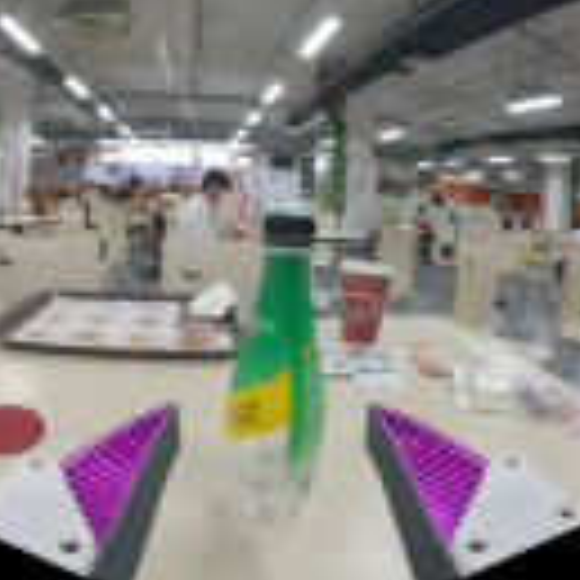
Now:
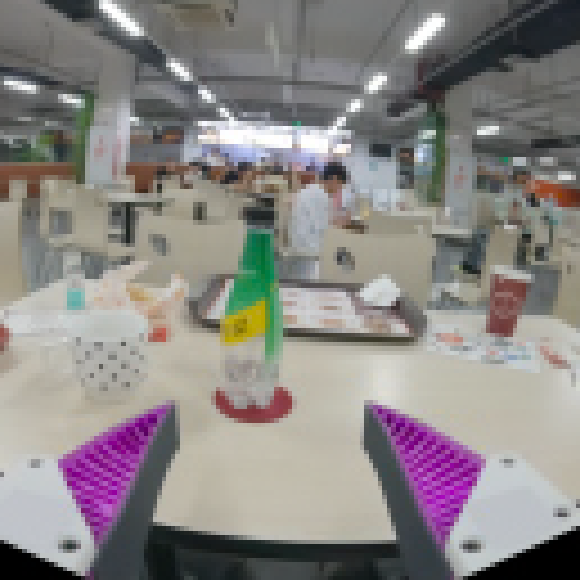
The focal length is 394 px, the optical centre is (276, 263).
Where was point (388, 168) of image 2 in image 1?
[290, 179]
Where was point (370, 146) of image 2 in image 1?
[272, 158]
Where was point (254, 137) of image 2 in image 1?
[155, 154]
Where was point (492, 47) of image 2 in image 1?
[391, 48]
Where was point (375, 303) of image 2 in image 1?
[205, 314]
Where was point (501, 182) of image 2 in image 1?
[406, 186]
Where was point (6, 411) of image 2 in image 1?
out of view
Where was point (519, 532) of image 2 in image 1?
on the gripper
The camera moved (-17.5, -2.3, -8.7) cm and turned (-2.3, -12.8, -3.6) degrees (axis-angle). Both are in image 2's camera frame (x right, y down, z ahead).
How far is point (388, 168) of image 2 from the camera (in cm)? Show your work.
In image 1: (290, 179)
Lens distortion: small
With the camera's turn undone = (290, 179) rotated by (2.3, 12.8, 3.6) degrees = (387, 163)
Shift in y = 163 − 168 = -5 px, too small to triangulate
Estimated depth ≈ 736.0 cm
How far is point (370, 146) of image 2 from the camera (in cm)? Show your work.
In image 1: (272, 158)
Lens distortion: too large to triangulate
Estimated depth ≈ 747.4 cm
